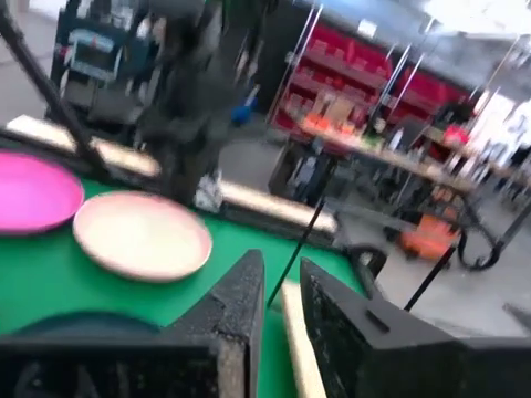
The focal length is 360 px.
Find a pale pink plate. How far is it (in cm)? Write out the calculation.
Pixel: (141, 233)
Edge pixels: (74, 219), (209, 253)
Size in pixels = sqrt((209 - 74)^2 + (253 - 219)^2) = 139 px
Physical size ≈ 18.6 cm
Distance from the camera = focal length * physical size / size in pixels = 360 * 18.6 / 139 = 48.2 cm
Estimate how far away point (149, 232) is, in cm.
53.1
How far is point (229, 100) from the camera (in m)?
0.336
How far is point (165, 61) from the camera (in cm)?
34.0
